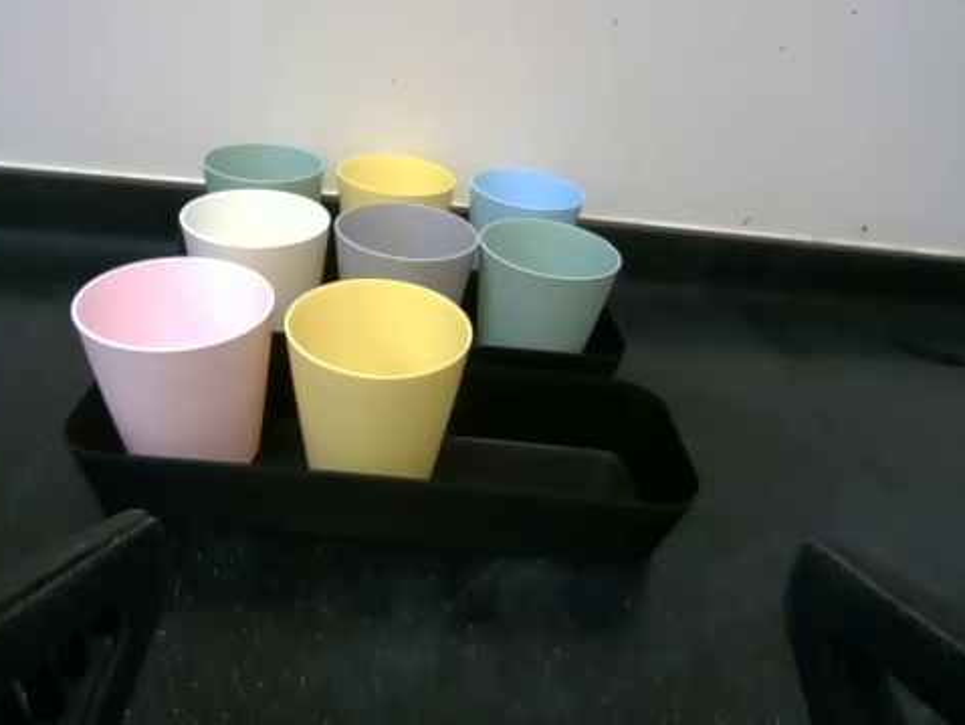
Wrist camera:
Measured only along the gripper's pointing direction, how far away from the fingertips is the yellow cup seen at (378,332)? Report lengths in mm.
About 197 millimetres.
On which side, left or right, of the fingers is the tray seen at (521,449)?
My answer: right.
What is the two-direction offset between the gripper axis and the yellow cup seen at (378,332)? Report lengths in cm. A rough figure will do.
Shift 4 centimetres left and 4 centimetres down.
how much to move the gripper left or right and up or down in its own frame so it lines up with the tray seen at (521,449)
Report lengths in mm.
Shift 27 millimetres right and 115 millimetres down.
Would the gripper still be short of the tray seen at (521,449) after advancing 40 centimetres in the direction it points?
No.
